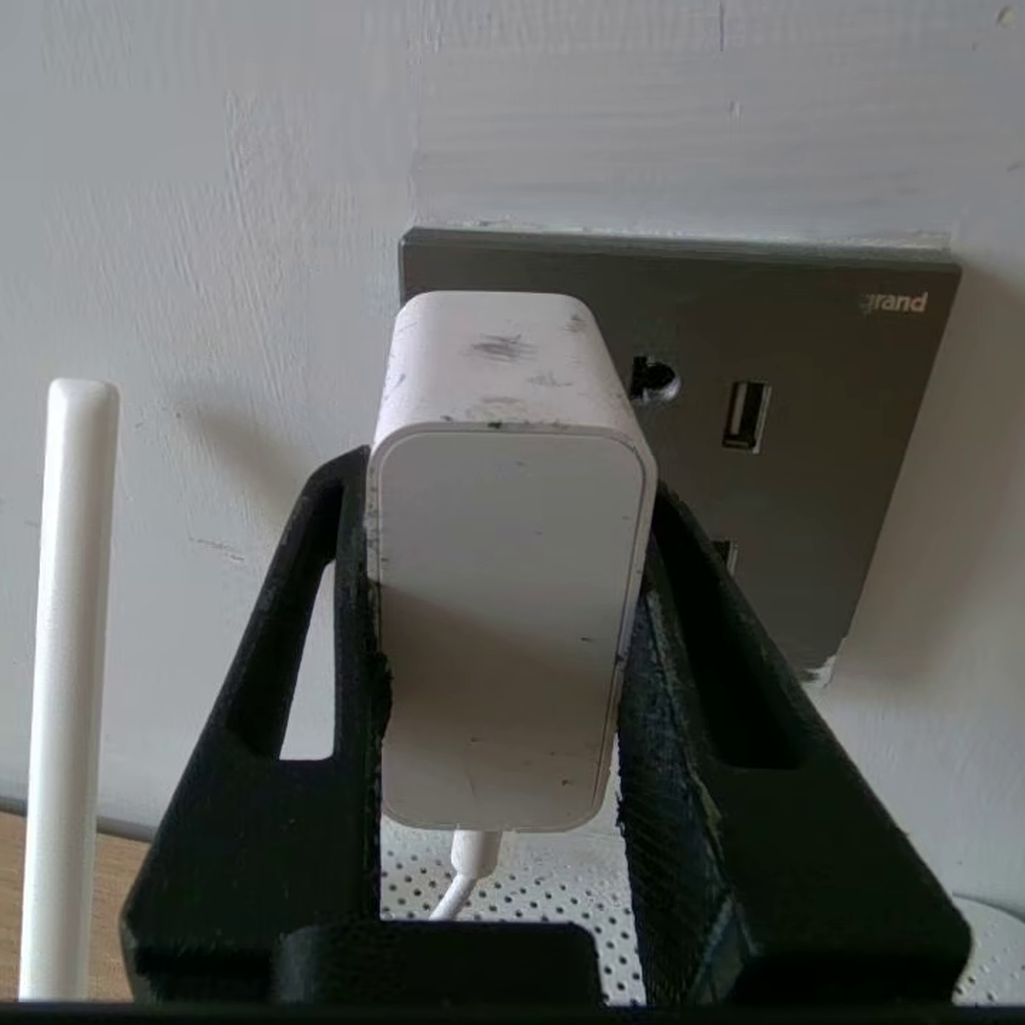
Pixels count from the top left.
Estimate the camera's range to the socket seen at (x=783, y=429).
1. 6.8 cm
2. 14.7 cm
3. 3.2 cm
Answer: 2
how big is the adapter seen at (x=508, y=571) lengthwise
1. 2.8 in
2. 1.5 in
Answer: 1
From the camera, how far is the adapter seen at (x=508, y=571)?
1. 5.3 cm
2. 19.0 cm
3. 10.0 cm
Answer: 3
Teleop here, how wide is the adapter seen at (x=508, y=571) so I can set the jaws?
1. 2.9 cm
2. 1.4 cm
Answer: 1
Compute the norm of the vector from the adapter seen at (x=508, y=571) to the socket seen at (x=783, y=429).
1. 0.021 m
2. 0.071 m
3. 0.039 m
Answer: 2
